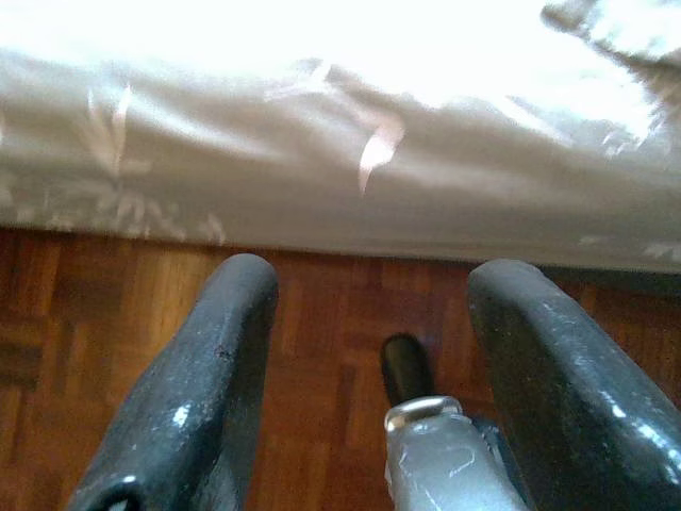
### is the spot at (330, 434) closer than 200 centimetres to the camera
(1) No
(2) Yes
2

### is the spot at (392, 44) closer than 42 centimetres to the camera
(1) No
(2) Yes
2

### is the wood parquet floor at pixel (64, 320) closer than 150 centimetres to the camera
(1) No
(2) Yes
2

